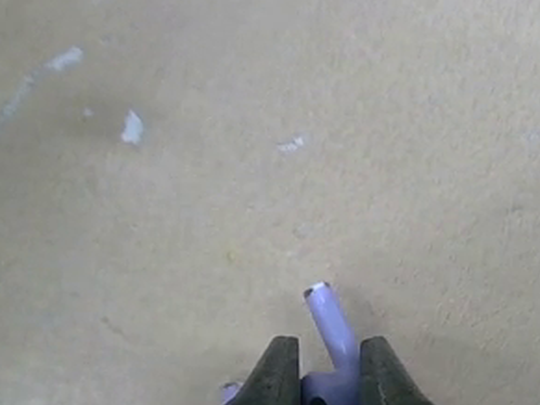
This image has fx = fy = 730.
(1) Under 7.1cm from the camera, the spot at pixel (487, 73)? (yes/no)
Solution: no
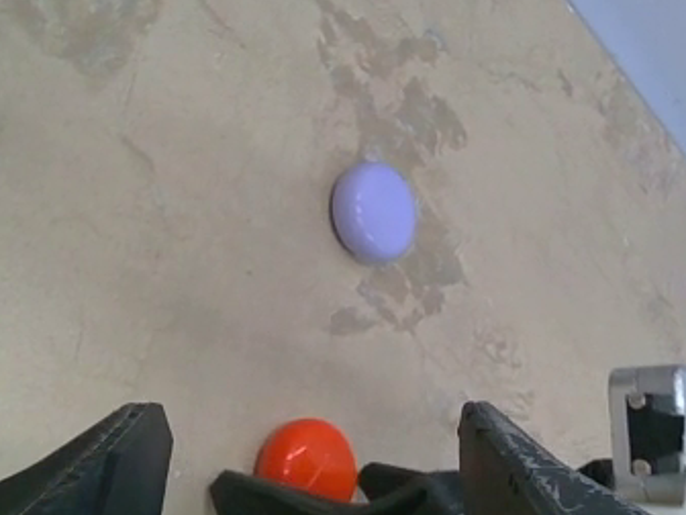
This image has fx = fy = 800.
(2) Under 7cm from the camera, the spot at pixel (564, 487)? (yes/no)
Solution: no
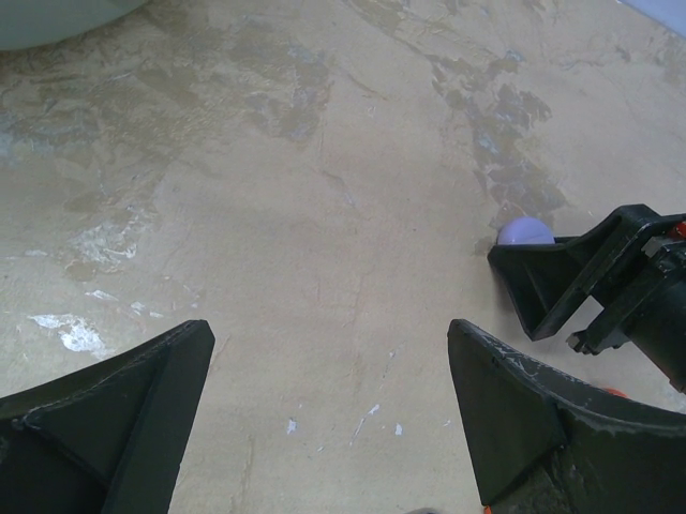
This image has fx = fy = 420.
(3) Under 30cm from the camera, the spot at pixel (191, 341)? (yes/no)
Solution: yes
